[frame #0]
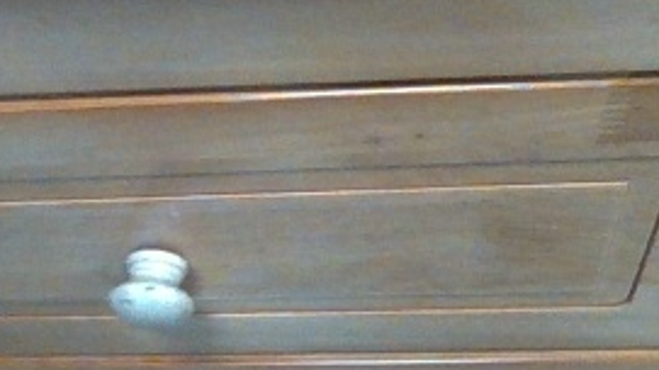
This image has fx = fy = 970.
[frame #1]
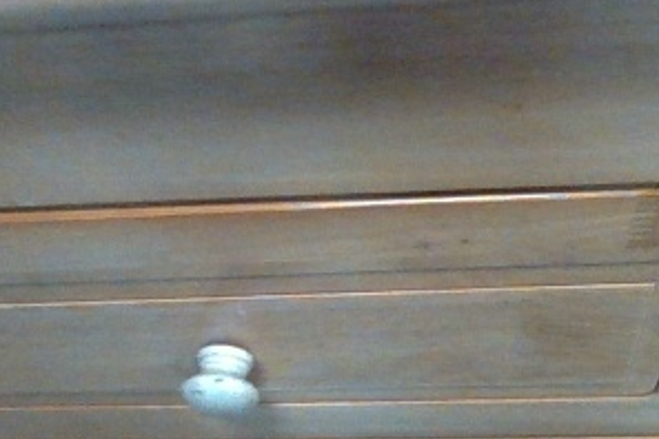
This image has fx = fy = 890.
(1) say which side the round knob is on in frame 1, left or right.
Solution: left
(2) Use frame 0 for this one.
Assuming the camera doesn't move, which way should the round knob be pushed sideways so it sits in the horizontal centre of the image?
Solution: right
